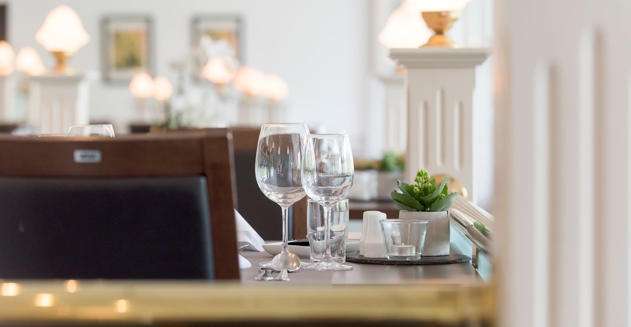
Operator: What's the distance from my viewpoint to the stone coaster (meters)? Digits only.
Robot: 1.68
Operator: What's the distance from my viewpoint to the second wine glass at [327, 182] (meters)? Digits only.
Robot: 1.63
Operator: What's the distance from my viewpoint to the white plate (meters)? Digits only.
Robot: 1.80
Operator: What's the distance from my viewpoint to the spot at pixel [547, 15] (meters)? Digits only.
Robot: 1.20
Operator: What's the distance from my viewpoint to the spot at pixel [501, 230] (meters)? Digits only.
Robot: 1.21
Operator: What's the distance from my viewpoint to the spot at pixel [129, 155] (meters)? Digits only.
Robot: 1.39
